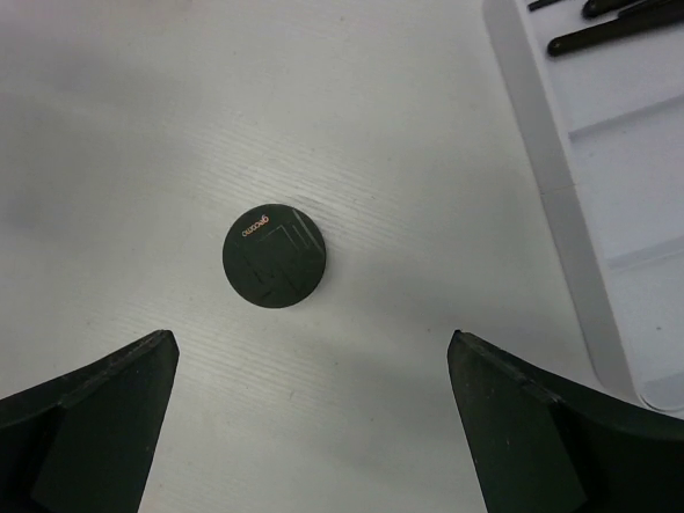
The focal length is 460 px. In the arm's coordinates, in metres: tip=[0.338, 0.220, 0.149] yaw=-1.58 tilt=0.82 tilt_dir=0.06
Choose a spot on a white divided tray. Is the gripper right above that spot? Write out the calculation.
White divided tray: at (599, 110)
Where the gripper would land: (330, 299)
Offset right in the image ≈ 0.163 m
Offset up in the image ≈ 0.113 m
Image right, in the arm's axes = (cos(yaw), sin(yaw)) = (cos(-1.58), sin(-1.58)) = (-0.009, -1.000)
Image up, in the arm's axes = (-sin(yaw), cos(yaw)) = (1.000, -0.009)
Move = offset right × image right + offset up × image up = 0.163 × (-0.009, -1.000) + 0.113 × (1.000, -0.009) = (0.112, -0.164) m
Target = tip + move = (0.338, 0.220) + (0.112, -0.164) = (0.450, 0.056) m
Length of the move = √(0.112² + (-0.164)²) = 0.199 m
Lined up (within 0.02 m)? 0.199 ≥ 0.02, so no
